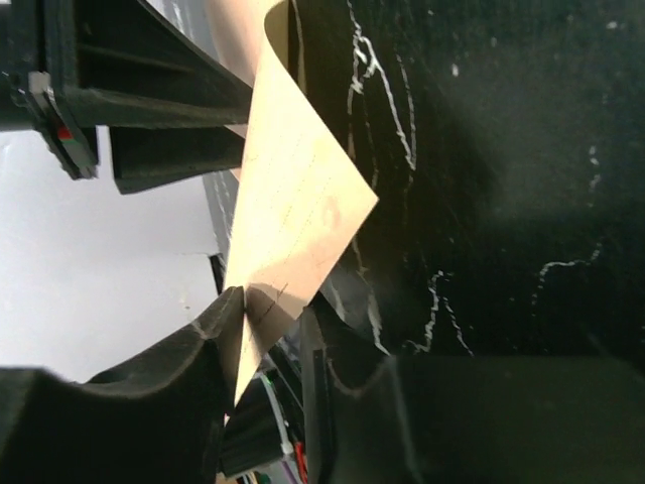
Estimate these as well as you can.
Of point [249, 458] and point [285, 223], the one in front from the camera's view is point [285, 223].
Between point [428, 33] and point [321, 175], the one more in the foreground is point [428, 33].
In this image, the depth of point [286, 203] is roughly 0.129 m.
